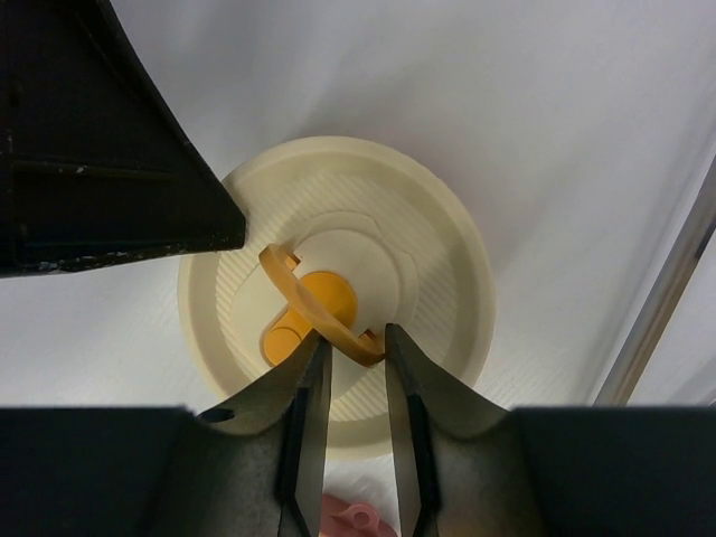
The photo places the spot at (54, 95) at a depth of 10.1 centimeters.
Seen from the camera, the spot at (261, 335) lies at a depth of 16.2 centimeters.
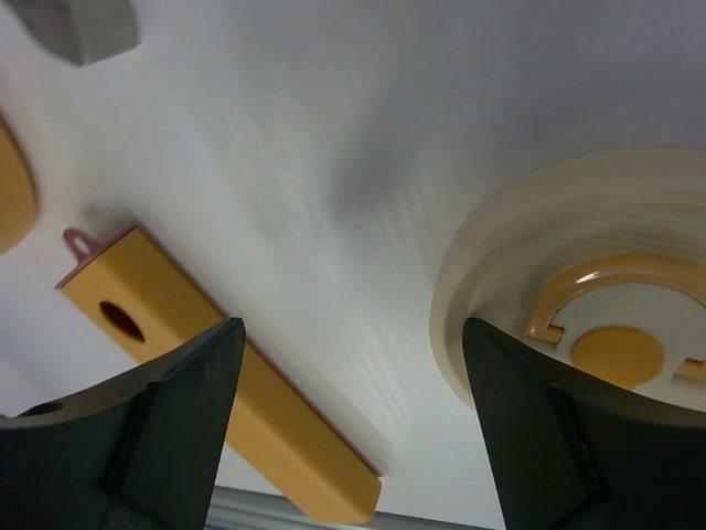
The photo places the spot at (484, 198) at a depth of 13.4 centimeters.
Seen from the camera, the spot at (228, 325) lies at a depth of 13.5 centimeters.
